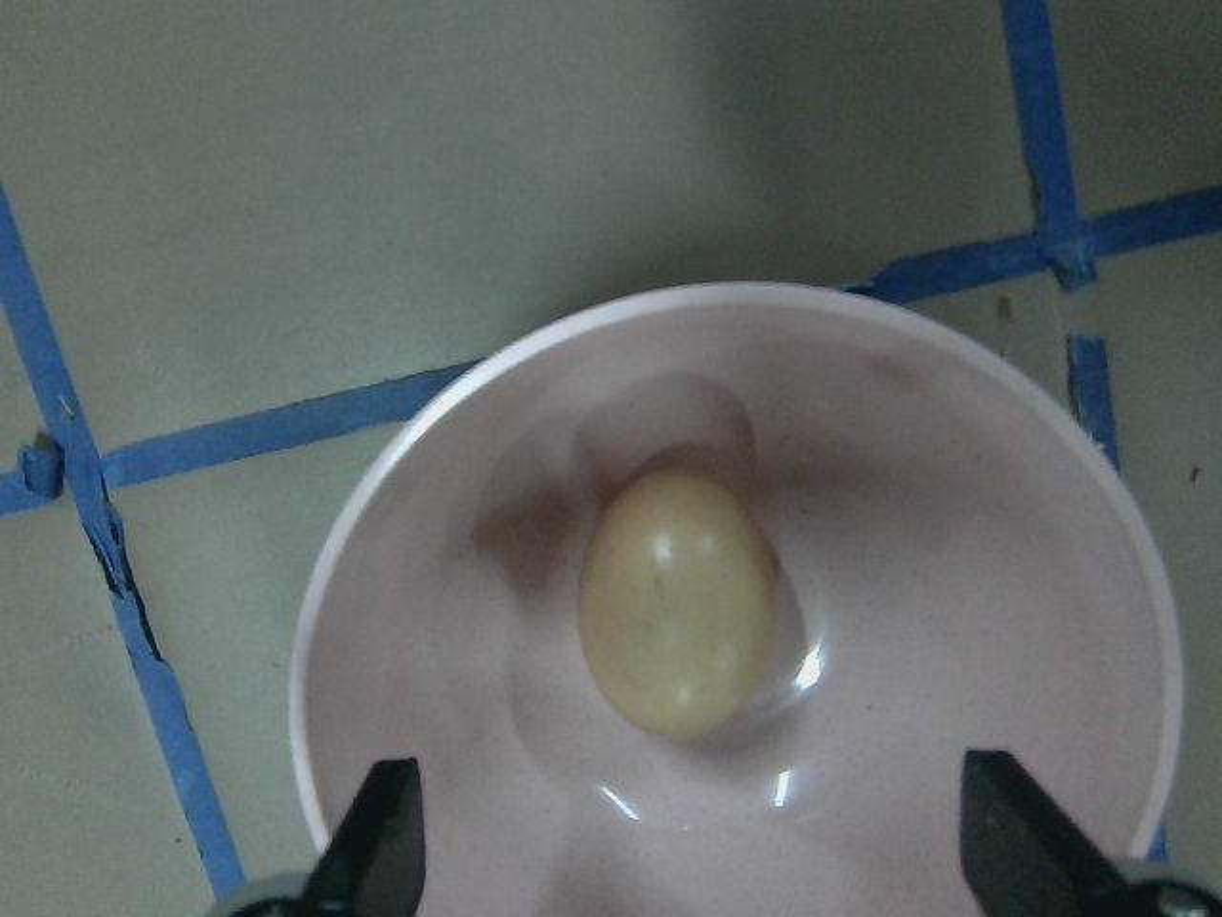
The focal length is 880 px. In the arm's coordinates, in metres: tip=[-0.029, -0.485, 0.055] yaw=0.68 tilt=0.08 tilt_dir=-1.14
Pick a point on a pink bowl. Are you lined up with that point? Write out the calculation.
Pink bowl: pixel (978, 600)
Where the gripper would land: (678, 723)
Gap right in the image ≈ 0.063 m
Gap up in the image ≈ 0.022 m
Image right, in the arm's axes = (cos(yaw), sin(yaw)) = (cos(0.68), sin(0.68)) = (0.778, 0.629)
Image up, in the arm's axes = (-sin(yaw), cos(yaw)) = (-0.629, 0.778)
Move = gap right × image right + gap up × image up = 0.063 × (0.778, 0.629) + 0.022 × (-0.629, 0.778) = (0.035, 0.057) m
New position = tip + move = (-0.029, -0.485) + (0.035, 0.057) = (0.006, -0.428) m
Length of the move = √(0.035² + 0.057²) = 0.067 m
Lined up (within 0.02 m)? 0.067 ≥ 0.02, so no
